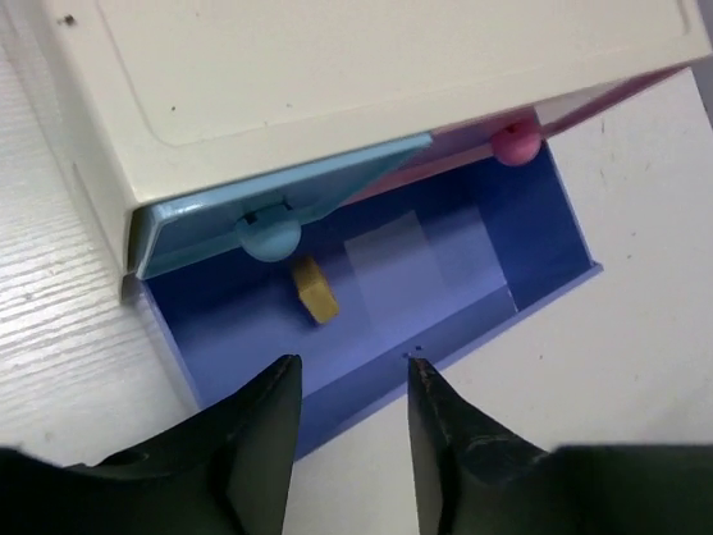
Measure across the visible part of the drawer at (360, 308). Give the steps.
Real size ≈ 22.4 cm
Edges: (189, 383), (574, 215)
Apparent size = √((574 - 189)² + (383 - 215)²) = 420 px
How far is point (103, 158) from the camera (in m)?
0.101
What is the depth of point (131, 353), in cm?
23.5
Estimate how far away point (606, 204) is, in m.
0.406
